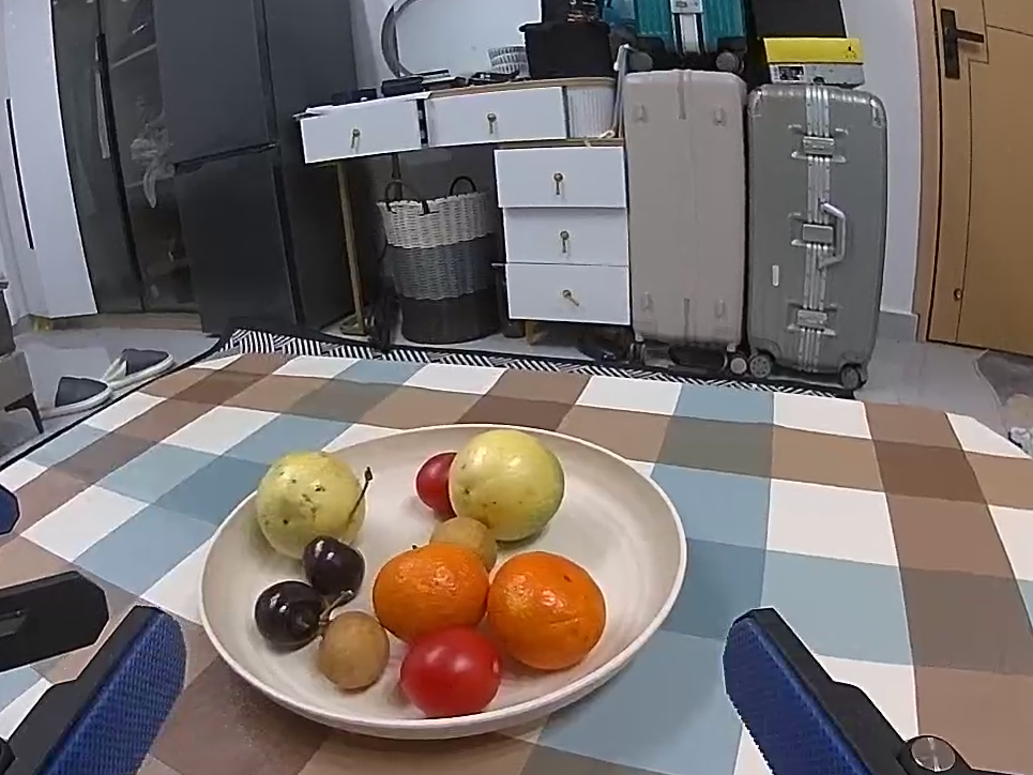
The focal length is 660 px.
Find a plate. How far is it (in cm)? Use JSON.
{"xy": [617, 525], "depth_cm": 32.3}
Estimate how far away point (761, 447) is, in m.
0.393
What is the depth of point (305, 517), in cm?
29.7
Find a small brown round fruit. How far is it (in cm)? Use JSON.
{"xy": [355, 646], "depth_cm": 23.6}
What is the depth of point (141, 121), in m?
2.512
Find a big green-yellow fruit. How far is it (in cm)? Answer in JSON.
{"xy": [504, 482], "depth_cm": 30.3}
